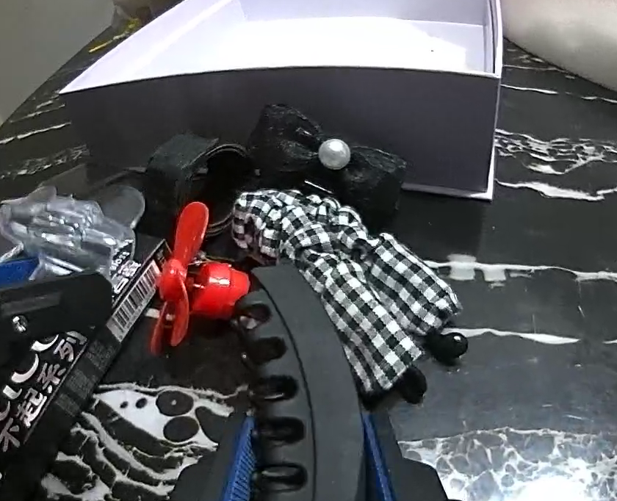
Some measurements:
What's the camera's distance to the black marble table at column 575, row 320? [inches] Use a full sentence. -> Along the camera's viewing axis, the black marble table at column 575, row 320 is 5.5 inches out.
The black strap at column 186, row 166 — depth? [inches] Use a full sentence. -> From where the picture was taken, the black strap at column 186, row 166 is about 6.5 inches away.
Of the two, the checked bow at column 355, row 276 and the pearl at column 325, row 159, which is closest to the camera? Use a full sentence. -> Of the checked bow at column 355, row 276 and the pearl at column 325, row 159, the lower depth value goes to the checked bow.
Find the distance between the plane at column 61, row 232 and the camera. [inches] Use a full sentence. -> Looking through the camera, the plane at column 61, row 232 is about 5.9 inches away.
